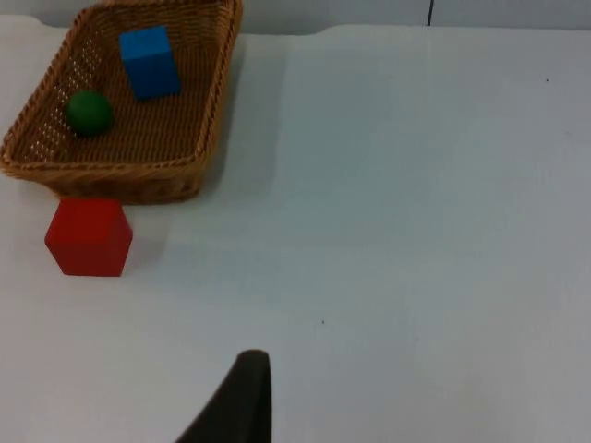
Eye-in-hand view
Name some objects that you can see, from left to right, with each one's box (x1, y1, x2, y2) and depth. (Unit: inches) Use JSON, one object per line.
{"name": "brown wicker basket", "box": [0, 0, 242, 204], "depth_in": 22.2}
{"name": "red cube", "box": [45, 198, 132, 277], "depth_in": 17.6}
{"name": "green ball", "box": [66, 90, 113, 137], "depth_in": 21.9}
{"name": "blue block", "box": [119, 26, 181, 100], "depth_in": 23.1}

